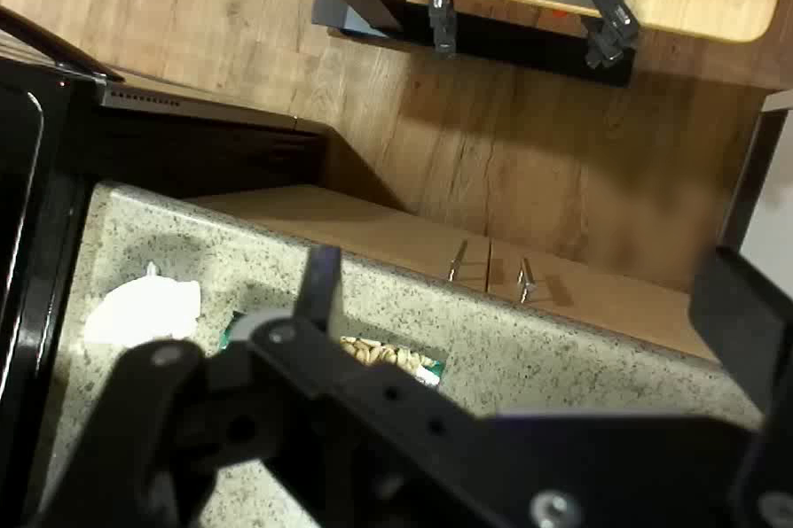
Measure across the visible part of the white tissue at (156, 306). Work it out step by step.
True span ≈ 9.9 cm
Endpoints: (102, 300), (199, 311)
Apparent span = √((199 - 102)² + (311 - 300)²) = 98 px
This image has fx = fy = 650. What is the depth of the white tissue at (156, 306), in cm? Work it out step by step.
Distance from the camera = focal length × true span / apparent span = 650 × 9.9 / 98 = 65.7 cm
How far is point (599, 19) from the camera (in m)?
0.614
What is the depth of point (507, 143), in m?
1.326
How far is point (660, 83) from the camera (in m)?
1.278
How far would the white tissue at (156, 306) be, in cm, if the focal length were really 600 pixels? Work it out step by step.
Distance from the camera = focal length × true span / apparent span = 600 × 9.9 / 98 = 60.6 cm
